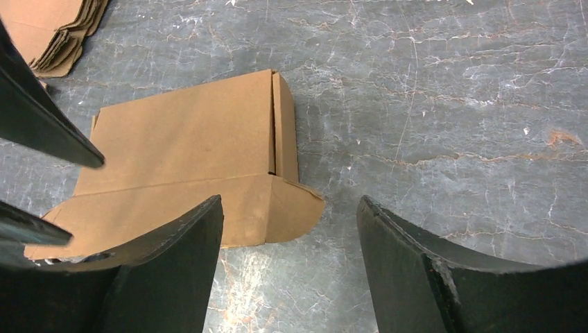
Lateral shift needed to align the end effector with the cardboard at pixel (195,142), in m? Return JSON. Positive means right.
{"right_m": -0.072}

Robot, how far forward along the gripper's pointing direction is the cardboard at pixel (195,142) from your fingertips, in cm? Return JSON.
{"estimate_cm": 7.6}

